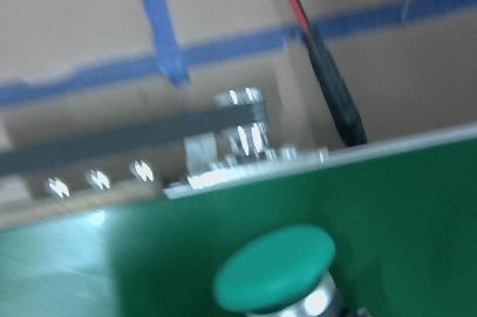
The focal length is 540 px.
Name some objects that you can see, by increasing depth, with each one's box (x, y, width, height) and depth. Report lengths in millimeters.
- green push button switch: [213, 225, 122, 87]; 174 mm
- black plastic part: [305, 29, 62, 117]; 241 mm

